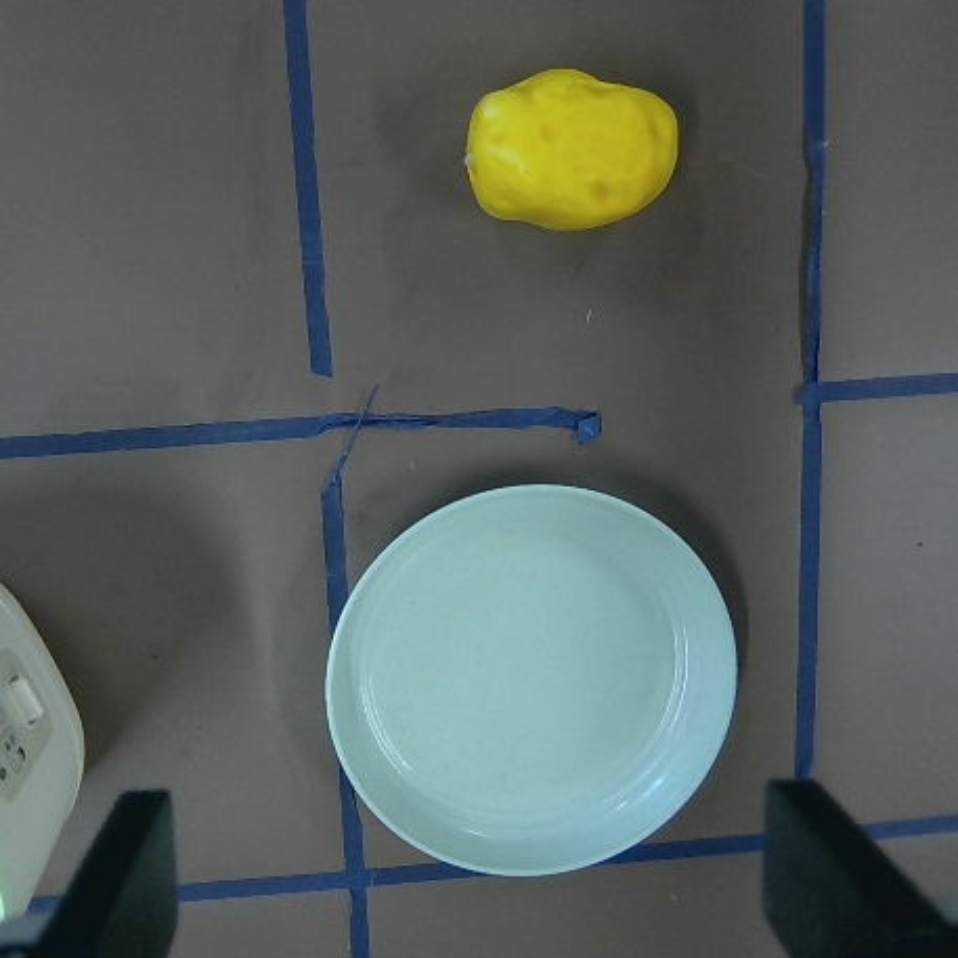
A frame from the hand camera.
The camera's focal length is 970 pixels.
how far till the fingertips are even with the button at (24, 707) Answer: 0.232 metres from the fingertips.
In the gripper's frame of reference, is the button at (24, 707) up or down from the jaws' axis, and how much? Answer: Go 0.067 metres down.
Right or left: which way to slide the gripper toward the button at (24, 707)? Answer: For the button at (24, 707), it's left.
